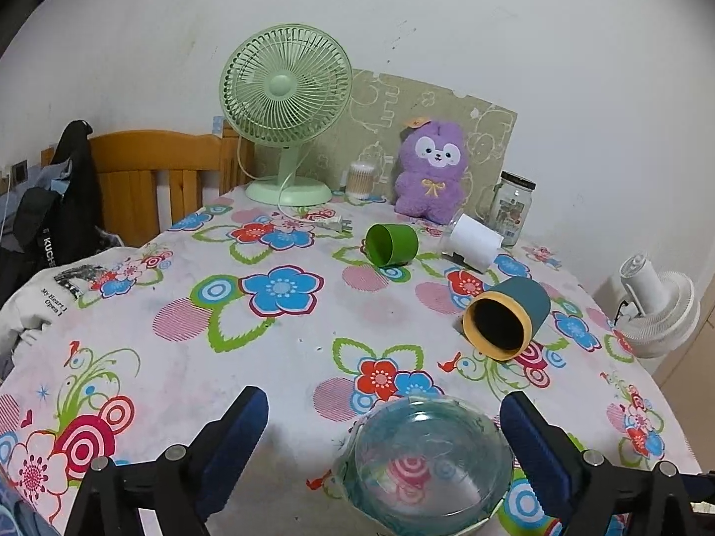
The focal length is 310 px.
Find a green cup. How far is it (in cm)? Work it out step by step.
Location: (391, 246)
Opposite edges: (365, 245), (418, 245)
Apparent span = 418 - 365 = 53 px
True span ~ 6.9 cm
Distance = focal length * true span / apparent span = 310 * 6.9 / 53 = 40.4 cm
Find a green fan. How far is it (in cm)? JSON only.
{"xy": [286, 82], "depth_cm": 35.0}
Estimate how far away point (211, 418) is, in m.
0.163
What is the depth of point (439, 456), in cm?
10.5
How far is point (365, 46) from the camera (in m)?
0.473
